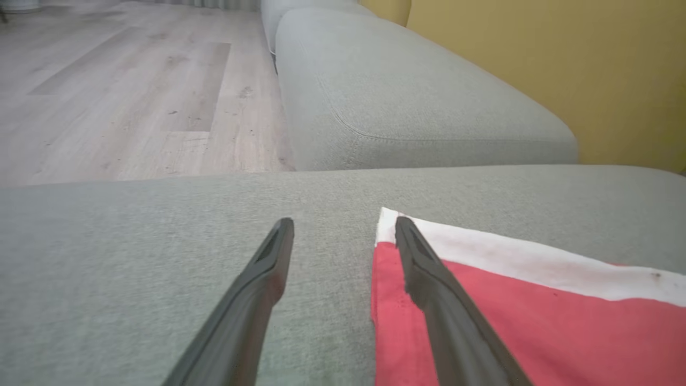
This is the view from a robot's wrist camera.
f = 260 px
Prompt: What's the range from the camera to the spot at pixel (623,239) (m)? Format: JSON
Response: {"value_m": 0.218}

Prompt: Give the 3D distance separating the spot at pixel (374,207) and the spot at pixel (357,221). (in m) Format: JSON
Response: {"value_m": 0.023}

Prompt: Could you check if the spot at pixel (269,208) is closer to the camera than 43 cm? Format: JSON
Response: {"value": true}

